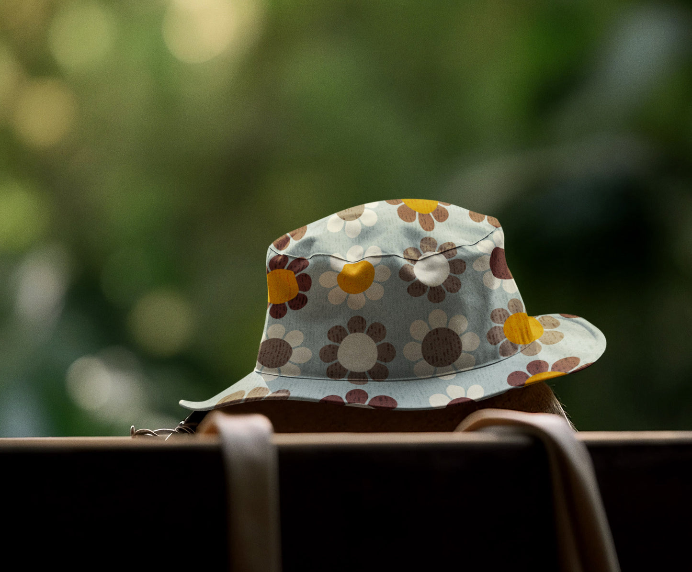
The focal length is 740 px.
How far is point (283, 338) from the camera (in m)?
0.58
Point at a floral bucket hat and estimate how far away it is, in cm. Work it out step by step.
Location: (401, 313)
Endpoints: (266, 313), (598, 330)
Span in pixels = √((598 − 266)² + (330 − 313)²) = 332 px
Actual span ≈ 25.4 cm
Distance from the camera = focal length × actual span / span in pixels = 740 × 25.4 / 332 = 56.6 cm
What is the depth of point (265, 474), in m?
0.33
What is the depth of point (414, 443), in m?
0.35
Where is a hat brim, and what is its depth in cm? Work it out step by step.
Location: (436, 386)
Endpoints: (180, 404), (602, 352)
Span in pixels = √((602 − 180)² + (404 − 352)²) = 425 px
Actual span ≈ 31.5 cm
Distance from the camera = focal length × actual span / span in pixels = 740 × 31.5 / 425 = 54.8 cm
